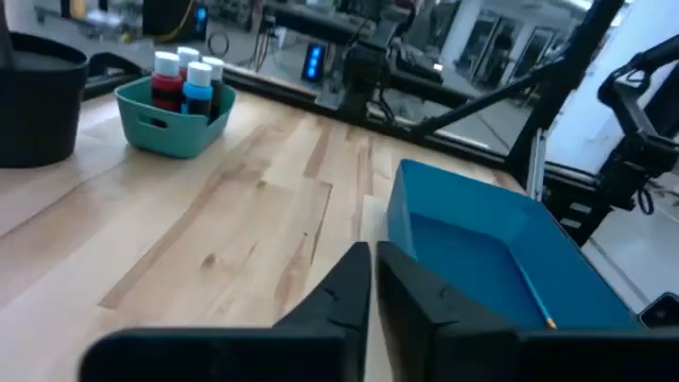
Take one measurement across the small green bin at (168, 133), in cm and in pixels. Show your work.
Actual size ≈ 12.9 cm
Edges: (120, 113), (225, 123)
Apparent size = √((225 - 120)² + (123 - 113)²) = 105 px
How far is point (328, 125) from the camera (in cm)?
66.4
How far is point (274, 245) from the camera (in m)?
0.327
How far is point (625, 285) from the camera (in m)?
2.389
